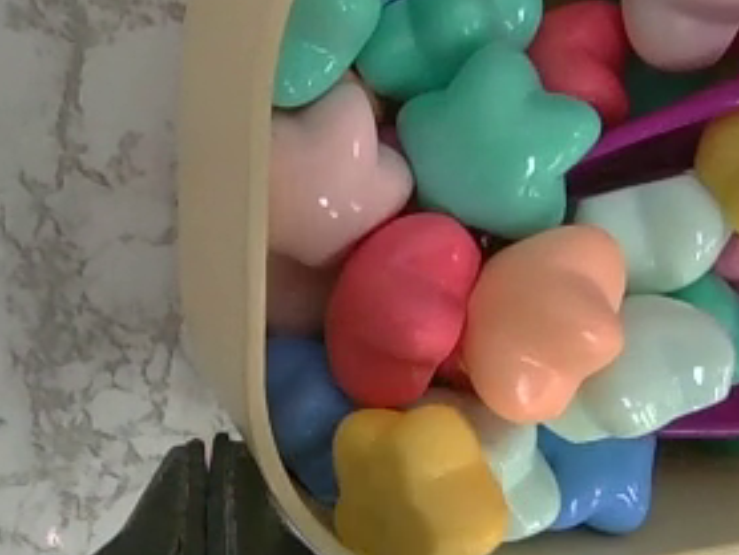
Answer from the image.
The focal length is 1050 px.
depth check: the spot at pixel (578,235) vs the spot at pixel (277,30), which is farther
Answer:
spot at pixel (578,235)
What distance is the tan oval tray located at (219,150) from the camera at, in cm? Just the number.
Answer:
11.9
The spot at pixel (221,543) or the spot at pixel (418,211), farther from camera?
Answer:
spot at pixel (418,211)
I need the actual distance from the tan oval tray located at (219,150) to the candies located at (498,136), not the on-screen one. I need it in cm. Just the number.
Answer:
3.3
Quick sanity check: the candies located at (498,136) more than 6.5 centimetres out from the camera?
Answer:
Yes
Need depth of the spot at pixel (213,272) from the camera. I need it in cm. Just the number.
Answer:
12.3
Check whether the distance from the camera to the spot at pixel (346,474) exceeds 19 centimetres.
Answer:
No
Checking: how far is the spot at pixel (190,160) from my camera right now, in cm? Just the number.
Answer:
13.3
